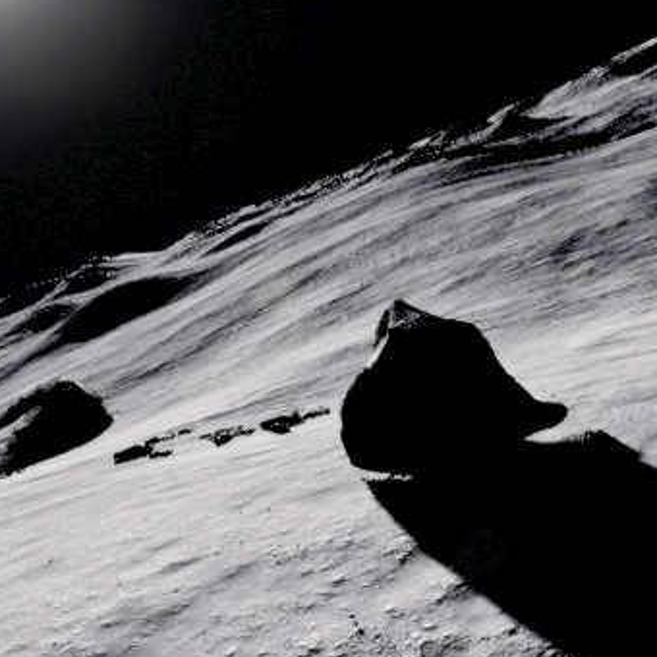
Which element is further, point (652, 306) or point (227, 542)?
point (652, 306)

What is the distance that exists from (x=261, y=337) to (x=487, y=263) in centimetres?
2374

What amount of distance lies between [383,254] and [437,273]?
894 inches

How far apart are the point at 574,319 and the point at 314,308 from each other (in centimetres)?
3950

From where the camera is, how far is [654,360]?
14252 mm

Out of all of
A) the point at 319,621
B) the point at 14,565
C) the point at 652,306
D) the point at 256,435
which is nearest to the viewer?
the point at 319,621

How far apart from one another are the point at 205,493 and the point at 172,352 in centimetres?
6595

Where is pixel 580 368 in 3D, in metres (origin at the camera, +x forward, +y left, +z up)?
(15.54, -6.50, -1.06)

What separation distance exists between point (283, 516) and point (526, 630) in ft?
15.0

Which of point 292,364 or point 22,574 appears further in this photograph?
point 292,364

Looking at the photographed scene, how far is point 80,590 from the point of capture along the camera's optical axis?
7946 millimetres

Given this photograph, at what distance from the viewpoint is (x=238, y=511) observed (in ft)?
31.1

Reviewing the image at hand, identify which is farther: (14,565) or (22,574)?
(14,565)

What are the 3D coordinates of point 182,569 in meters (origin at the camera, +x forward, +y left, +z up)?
(7.65, 1.85, -3.08)

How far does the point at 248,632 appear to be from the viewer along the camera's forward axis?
5.72m

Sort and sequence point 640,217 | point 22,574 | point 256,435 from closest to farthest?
1. point 22,574
2. point 256,435
3. point 640,217

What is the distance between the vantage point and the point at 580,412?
10289mm

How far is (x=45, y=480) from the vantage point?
20789 millimetres

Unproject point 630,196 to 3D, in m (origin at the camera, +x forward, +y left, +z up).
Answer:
(50.72, -24.68, 10.52)

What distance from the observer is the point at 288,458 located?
12239 millimetres

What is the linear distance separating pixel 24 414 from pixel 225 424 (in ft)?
112

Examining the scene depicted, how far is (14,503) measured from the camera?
1677 cm

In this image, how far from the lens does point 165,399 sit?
5352cm
